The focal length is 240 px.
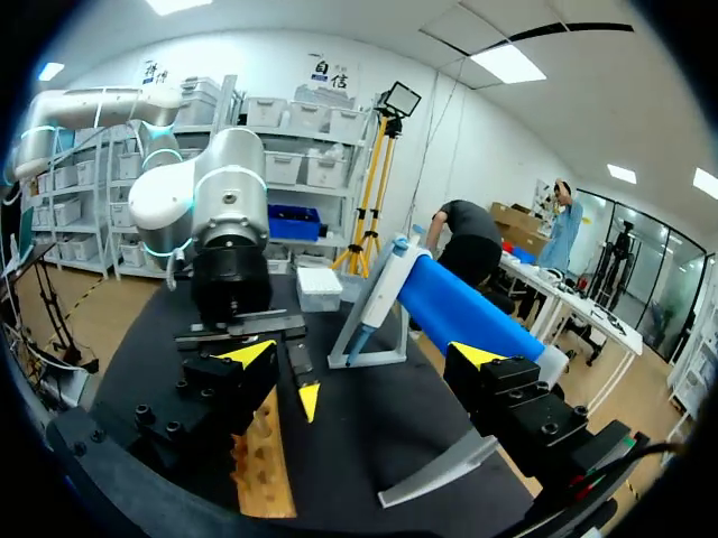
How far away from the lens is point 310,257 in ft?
6.996

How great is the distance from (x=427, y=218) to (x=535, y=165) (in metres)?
2.454

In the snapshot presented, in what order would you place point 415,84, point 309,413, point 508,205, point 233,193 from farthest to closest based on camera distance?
point 508,205 → point 415,84 → point 233,193 → point 309,413

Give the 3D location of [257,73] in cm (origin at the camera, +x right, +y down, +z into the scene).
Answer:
(-102.6, -182.4, 156.5)

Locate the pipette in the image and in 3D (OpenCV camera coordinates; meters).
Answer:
(376, 296), at (0.016, 0.043, 0.297)

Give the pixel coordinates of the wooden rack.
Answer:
(267, 464)

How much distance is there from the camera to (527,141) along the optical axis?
2.780m

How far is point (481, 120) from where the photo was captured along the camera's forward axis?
2.439 m

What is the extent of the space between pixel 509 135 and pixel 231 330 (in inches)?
152.66

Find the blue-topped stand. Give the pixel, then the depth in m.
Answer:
[460, 308], 0.213 m

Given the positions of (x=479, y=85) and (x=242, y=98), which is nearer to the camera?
(x=242, y=98)

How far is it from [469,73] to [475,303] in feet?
9.780

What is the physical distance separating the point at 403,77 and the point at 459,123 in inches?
35.46

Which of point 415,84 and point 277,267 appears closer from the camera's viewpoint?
point 277,267

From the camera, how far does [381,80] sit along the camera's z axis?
1.944 m

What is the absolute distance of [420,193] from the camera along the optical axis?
8.476ft

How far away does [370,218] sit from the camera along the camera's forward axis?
7.656ft

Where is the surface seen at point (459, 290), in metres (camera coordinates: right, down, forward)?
(0.095, 0.029, 0.222)

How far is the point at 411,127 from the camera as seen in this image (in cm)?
224.9

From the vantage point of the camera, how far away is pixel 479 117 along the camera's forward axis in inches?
94.98
